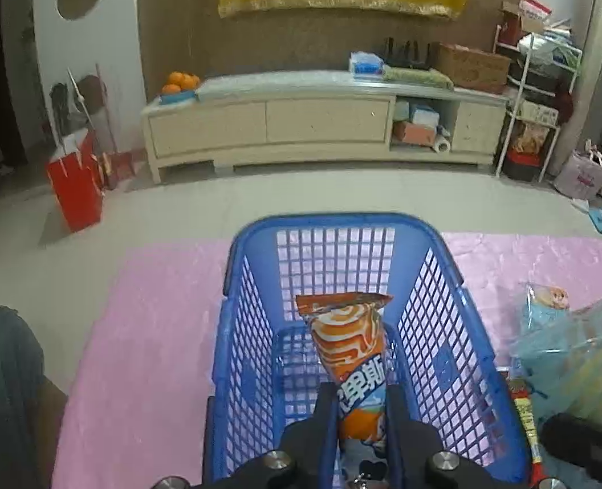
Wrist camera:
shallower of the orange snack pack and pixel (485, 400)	orange snack pack
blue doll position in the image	not in view
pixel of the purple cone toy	not in the image
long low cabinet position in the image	(320, 119)
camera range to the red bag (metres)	1.19
